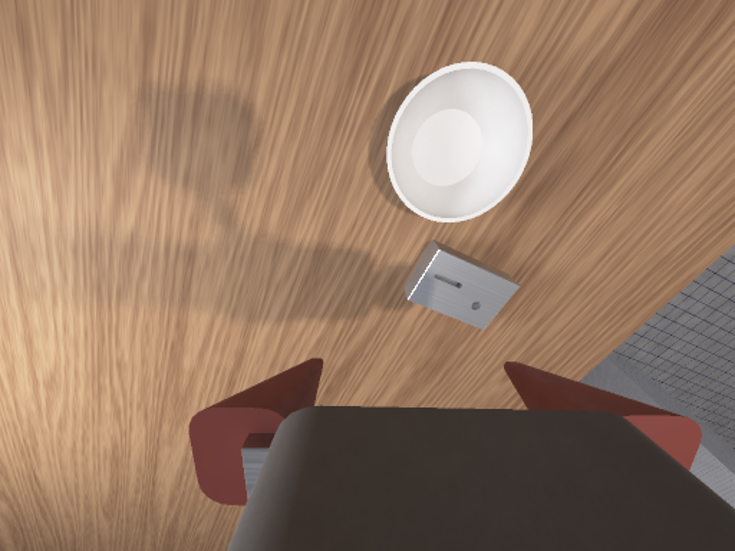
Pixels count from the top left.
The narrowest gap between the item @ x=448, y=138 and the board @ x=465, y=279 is 2.4 cm.
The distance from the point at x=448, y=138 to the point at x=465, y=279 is 10.0 cm.
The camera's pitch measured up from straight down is 28°.
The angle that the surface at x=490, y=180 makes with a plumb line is 35°.
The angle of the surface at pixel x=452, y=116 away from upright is 88°.
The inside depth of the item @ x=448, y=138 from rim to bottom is 2.5 cm.
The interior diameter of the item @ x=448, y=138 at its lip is 7.9 cm.
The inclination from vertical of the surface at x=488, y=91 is 32°.
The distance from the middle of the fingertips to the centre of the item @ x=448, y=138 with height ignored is 9.6 cm.
